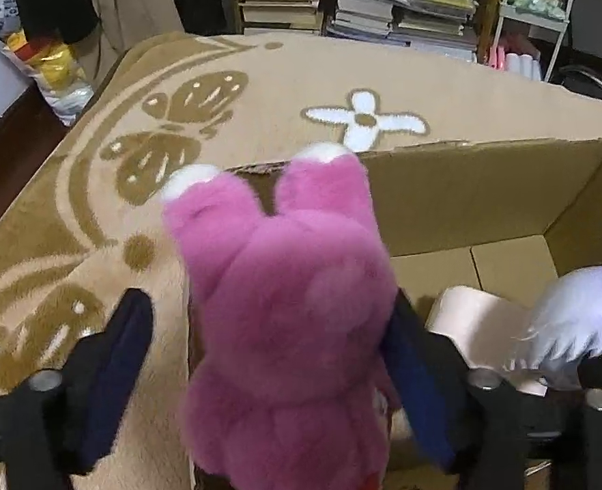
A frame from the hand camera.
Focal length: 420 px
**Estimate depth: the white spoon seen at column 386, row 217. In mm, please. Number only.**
Not in the image.

